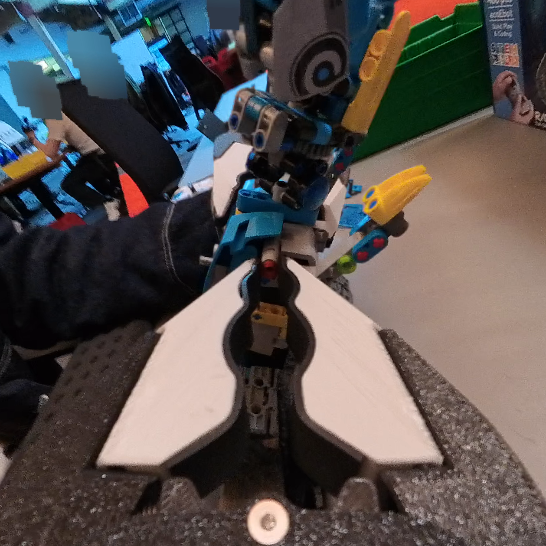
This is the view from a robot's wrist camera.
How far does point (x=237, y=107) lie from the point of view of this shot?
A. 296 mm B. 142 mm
B
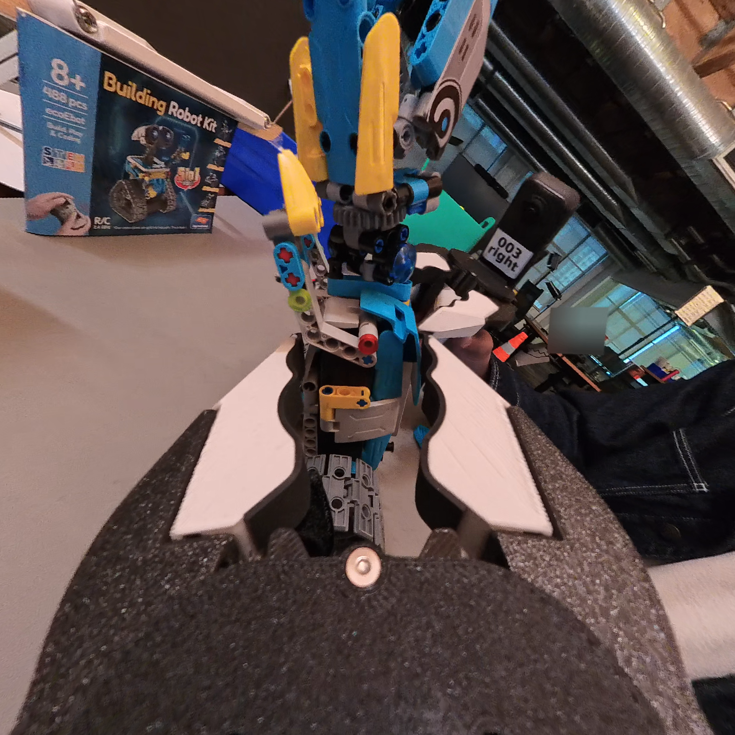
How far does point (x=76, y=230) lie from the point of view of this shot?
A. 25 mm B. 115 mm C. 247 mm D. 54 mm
C
